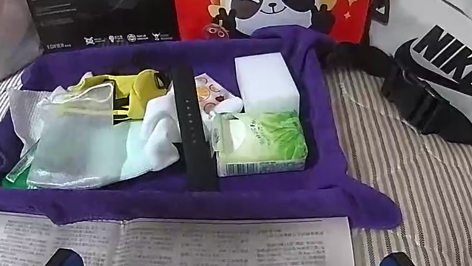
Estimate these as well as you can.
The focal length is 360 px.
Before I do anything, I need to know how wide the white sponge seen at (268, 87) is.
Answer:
5.2 cm
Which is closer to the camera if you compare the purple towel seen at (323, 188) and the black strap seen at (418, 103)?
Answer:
the purple towel
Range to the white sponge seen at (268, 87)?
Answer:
33.2 cm
